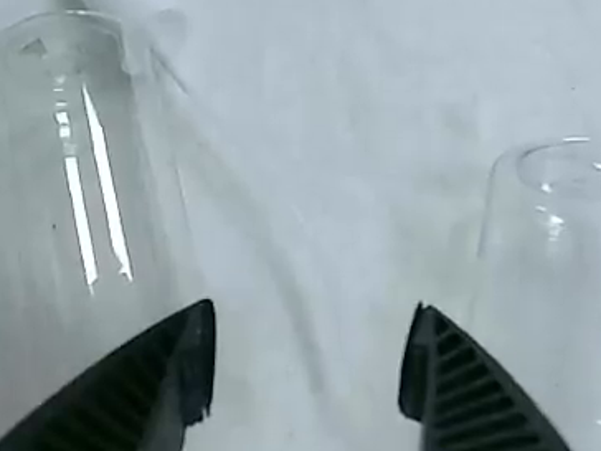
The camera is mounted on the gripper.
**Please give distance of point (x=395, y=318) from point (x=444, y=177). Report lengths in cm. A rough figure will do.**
4 cm.

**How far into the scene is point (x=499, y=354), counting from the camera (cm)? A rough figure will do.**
20 cm.

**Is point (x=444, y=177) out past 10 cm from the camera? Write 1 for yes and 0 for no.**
1

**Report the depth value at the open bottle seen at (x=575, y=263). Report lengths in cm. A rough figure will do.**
21 cm.

